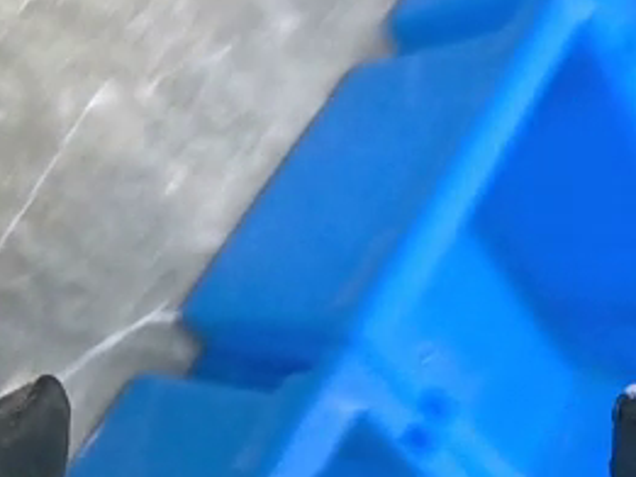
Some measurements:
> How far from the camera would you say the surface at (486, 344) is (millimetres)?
It's roughly 439 millimetres from the lens.
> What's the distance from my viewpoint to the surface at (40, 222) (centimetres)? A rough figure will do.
Depth: 30 centimetres.
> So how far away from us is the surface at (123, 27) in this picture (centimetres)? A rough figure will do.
32 centimetres.
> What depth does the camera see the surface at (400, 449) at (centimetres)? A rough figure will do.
The camera is 25 centimetres from the surface at (400, 449).
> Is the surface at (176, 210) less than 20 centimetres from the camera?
nope
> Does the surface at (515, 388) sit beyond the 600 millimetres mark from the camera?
nope
